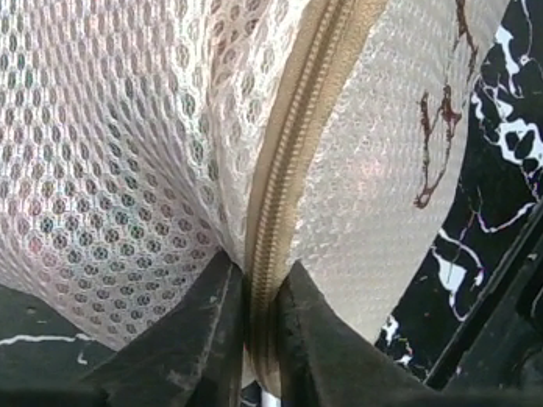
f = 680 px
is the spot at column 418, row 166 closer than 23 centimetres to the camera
yes
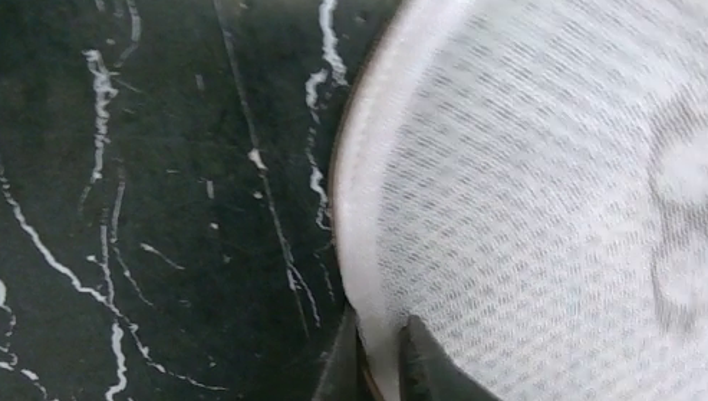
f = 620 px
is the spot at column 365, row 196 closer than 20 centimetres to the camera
yes
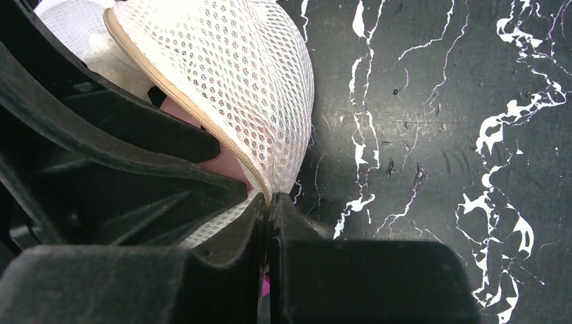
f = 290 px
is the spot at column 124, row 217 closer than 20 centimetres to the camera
yes
